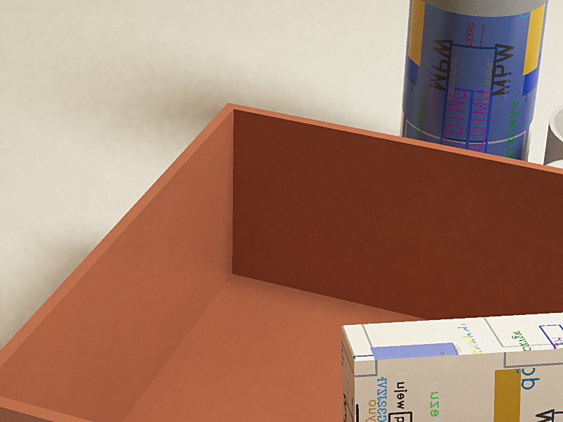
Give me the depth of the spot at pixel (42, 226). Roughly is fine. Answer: approx. 969 mm
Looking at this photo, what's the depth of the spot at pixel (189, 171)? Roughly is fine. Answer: approx. 813 mm
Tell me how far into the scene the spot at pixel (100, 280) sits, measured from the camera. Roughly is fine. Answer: approx. 727 mm
